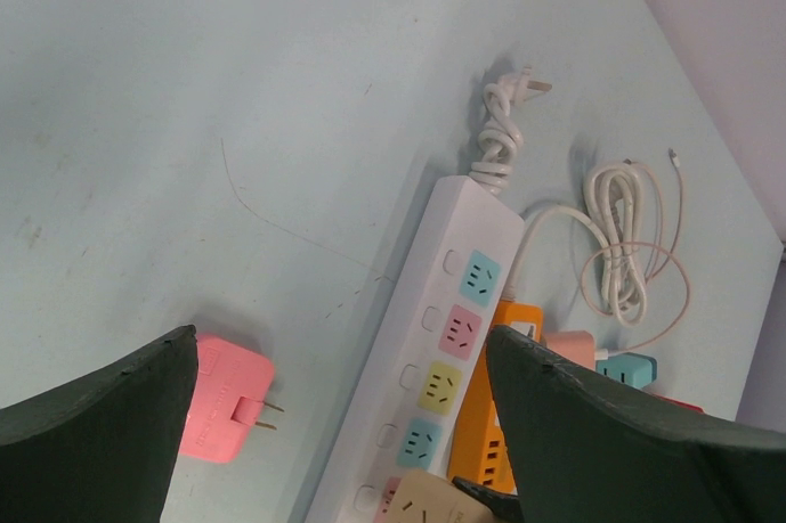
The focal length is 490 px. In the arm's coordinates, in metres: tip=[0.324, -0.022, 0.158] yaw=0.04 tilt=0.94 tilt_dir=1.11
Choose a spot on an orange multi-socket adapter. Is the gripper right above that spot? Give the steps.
Orange multi-socket adapter: pixel (478, 450)
Going straight down, the gripper lands at: (195, 289)
Offset right in the picture ~ 0.210 m
Offset up in the picture ~ -0.138 m
Picture right, in the arm's axes = (cos(yaw), sin(yaw)) = (cos(0.04), sin(0.04)) = (0.999, 0.040)
Picture up, in the arm's axes = (-sin(yaw), cos(yaw)) = (-0.040, 0.999)
Move = offset right * picture right + offset up * picture up = 0.210 * (0.999, 0.040) + (-0.138) * (-0.040, 0.999) = (0.215, -0.129) m
New position = tip + move = (0.324, -0.022) + (0.215, -0.129) = (0.539, -0.151) m
Distance to move = sqrt(0.215**2 + (-0.129)**2) = 0.251 m
Lined up (within 0.02 m)? 0.251 >= 0.02, so no
